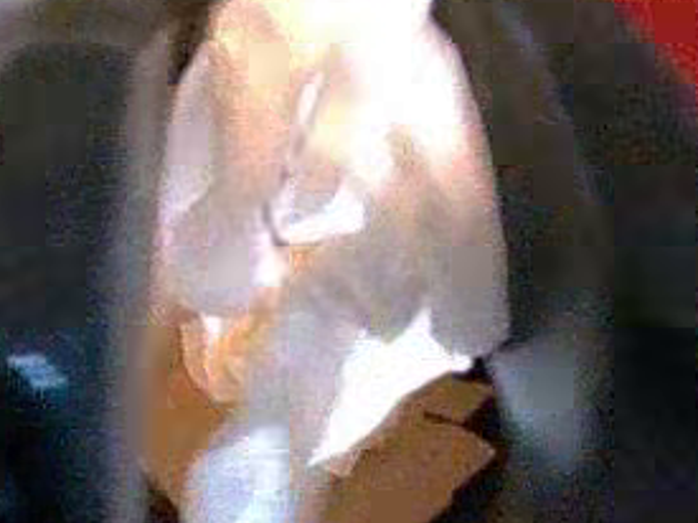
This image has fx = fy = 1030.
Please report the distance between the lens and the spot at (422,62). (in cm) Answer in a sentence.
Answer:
The spot at (422,62) lies at roughly 8.3 centimetres from the camera.
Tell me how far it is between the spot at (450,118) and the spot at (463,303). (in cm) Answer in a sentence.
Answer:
As the crow flies, the spot at (450,118) to the spot at (463,303) is 1.4 centimetres.
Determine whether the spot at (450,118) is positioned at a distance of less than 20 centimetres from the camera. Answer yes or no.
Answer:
Yes
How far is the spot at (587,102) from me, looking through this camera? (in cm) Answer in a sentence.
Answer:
Looking through the camera, the spot at (587,102) is about 7.0 centimetres away.
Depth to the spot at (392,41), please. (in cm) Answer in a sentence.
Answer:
Judging by eye, the spot at (392,41) is 8.4 centimetres from the camera.
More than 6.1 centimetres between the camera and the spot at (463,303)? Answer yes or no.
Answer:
Yes
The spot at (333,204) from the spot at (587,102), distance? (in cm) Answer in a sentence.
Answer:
The distance separating the spot at (333,204) and the spot at (587,102) is roughly 2.5 centimetres.
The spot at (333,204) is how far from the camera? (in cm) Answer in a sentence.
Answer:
The distance from the camera to the spot at (333,204) is 8.6 centimetres.
